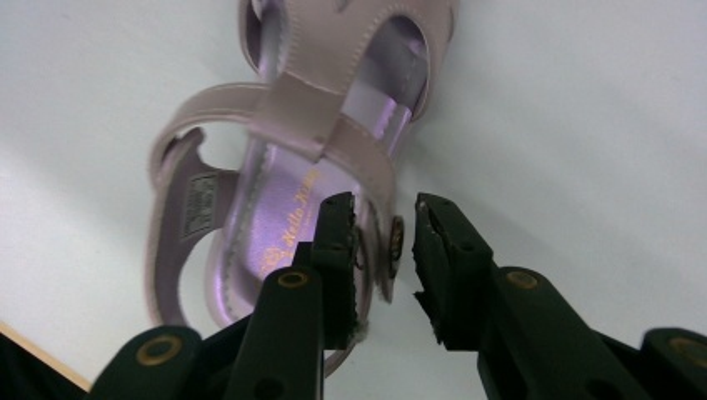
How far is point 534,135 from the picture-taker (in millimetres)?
140

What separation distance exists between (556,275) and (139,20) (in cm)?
19.0

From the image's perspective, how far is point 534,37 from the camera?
0.14m

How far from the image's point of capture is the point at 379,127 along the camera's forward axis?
0.12m

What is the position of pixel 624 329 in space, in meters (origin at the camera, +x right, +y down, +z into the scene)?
(0.109, 0.052, 0.144)

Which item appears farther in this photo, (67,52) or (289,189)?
(67,52)

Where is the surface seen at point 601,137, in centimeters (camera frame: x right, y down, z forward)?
(9.6, -2.4, 14.0)

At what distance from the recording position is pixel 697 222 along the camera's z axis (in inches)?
5.57

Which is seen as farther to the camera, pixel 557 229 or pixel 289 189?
pixel 557 229

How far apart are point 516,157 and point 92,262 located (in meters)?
0.17

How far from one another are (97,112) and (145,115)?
1.9 centimetres

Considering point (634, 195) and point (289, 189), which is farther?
point (634, 195)

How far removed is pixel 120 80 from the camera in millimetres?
139

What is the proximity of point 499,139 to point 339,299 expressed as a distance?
9.9 cm

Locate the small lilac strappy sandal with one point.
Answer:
(309, 157)

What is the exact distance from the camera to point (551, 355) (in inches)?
2.03

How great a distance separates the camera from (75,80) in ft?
0.46

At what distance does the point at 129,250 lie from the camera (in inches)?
5.66
